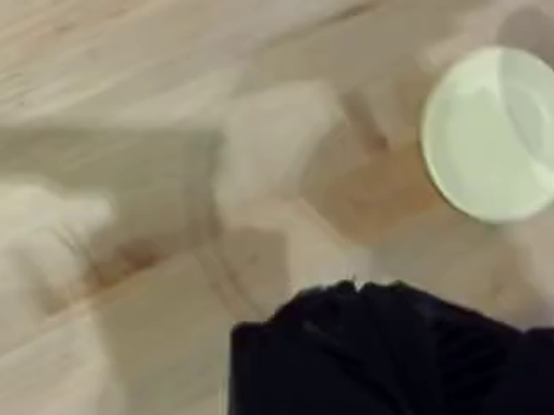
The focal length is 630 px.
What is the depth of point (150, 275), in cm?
38.1
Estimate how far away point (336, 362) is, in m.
0.16
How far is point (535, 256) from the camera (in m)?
0.44
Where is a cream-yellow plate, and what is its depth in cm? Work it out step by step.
Position in the image: (499, 143)
Opposite edges: (500, 47), (500, 221)
Apparent span = 221 − 47 = 174 px
Real span ≈ 11.5 cm
Depth = focal length × real span ÷ apparent span = 630 × 11.5 ÷ 174 = 41.6 cm
